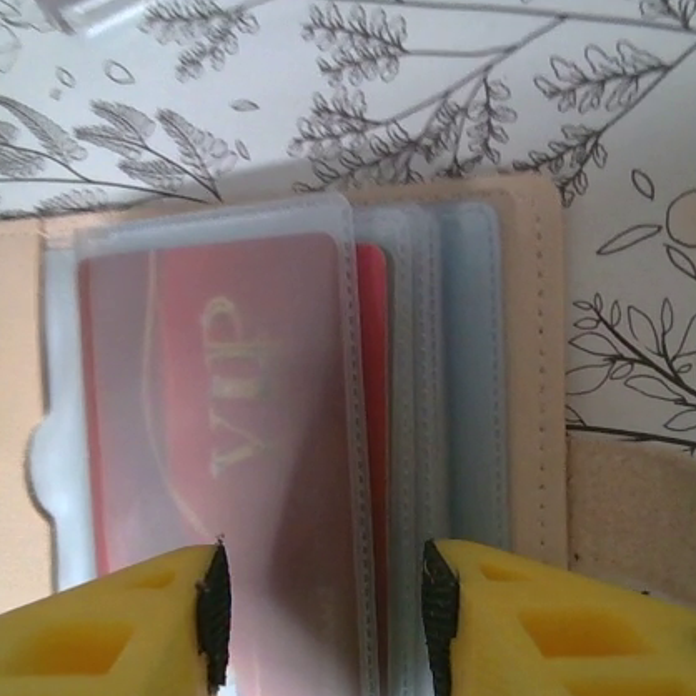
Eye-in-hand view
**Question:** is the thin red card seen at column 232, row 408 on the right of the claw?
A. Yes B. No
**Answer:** B.

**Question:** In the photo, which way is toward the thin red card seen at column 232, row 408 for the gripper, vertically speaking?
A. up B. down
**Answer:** A.

